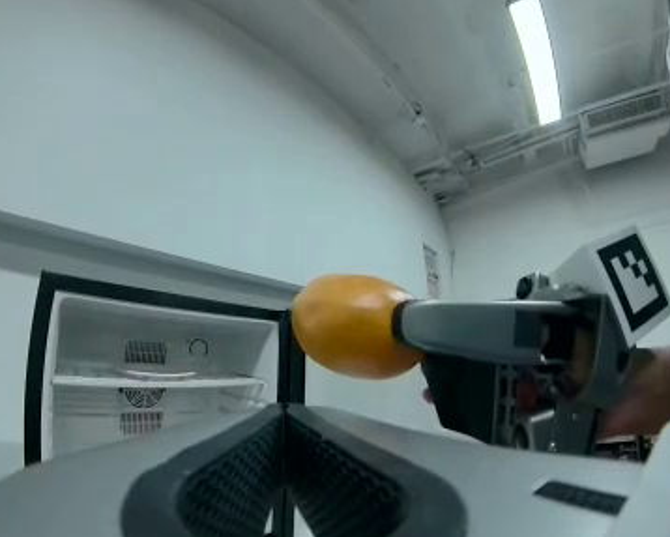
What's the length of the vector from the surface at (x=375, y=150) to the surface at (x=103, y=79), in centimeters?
About 215.3 cm
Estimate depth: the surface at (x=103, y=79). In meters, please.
About 0.786 m
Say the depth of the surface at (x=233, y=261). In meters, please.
About 1.174 m
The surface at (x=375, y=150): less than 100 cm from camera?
No
